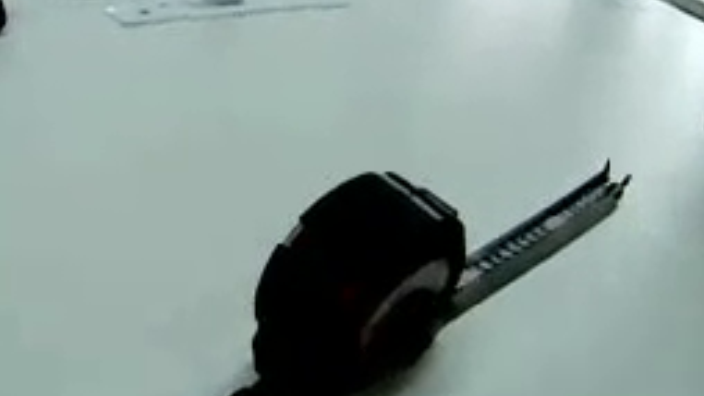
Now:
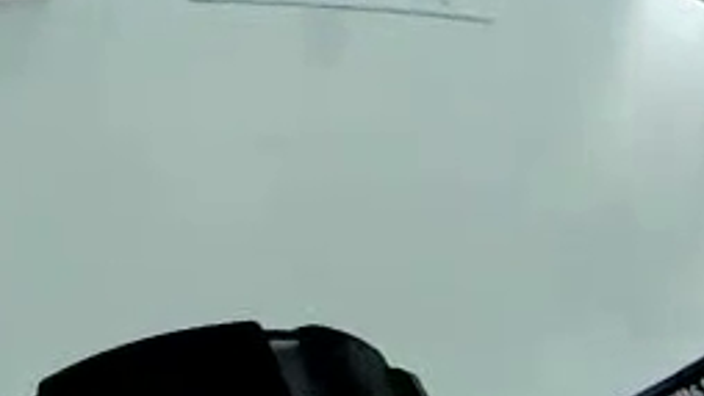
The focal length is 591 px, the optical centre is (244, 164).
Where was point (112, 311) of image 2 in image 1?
[207, 240]
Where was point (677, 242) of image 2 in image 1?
[531, 140]
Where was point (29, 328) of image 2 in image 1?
[163, 262]
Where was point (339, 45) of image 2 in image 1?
[252, 44]
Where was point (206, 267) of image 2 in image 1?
[248, 203]
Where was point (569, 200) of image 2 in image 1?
[449, 125]
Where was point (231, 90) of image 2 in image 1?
[196, 90]
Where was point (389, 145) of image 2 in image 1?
[319, 110]
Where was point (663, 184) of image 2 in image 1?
[512, 104]
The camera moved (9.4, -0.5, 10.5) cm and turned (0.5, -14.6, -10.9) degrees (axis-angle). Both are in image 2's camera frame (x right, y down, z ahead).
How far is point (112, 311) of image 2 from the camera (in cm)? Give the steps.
Match in image 1: (207, 240)
Lens distortion: small
With the camera's turn undone = (207, 240) rotated by (-0.5, 14.6, 10.9) degrees = (344, 252)
Parallax in x = 344 - 112 = 232 px
Pixels from centre = 344 - 244 = 100 px
Depth = (focal length · move right - pixels from centre · move ahead) / parallax = (591 · 9.4 - 100 · 10.5) / 232 = (5555.4 - 1050) / 232 = 4505.4 / 232 = 19.4 cm
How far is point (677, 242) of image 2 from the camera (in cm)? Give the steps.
Match in image 1: (531, 140)
Lens distortion: too large to triangulate
Depth ≈ 26.6 cm
